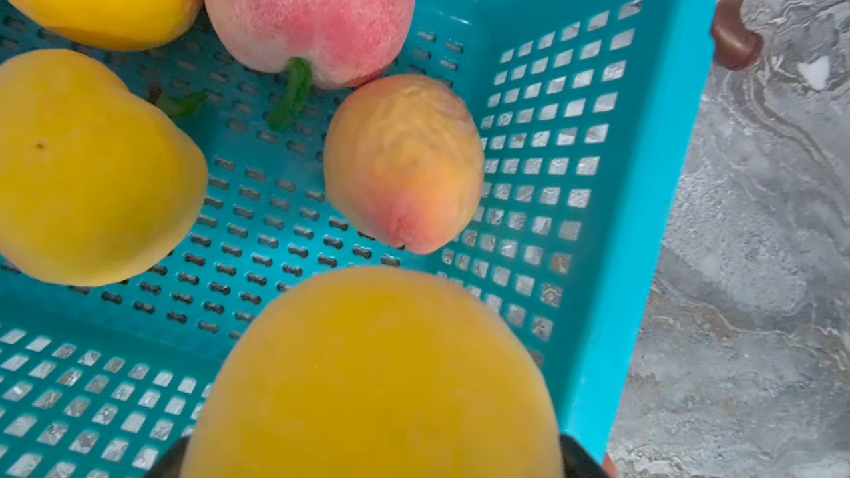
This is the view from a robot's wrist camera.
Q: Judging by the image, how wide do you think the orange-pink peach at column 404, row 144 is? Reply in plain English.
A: The estimated width of the orange-pink peach at column 404, row 144 is 6.4 cm.
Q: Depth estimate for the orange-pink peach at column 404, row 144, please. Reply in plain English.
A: From the viewpoint of this photo, the orange-pink peach at column 404, row 144 is 16.2 cm away.
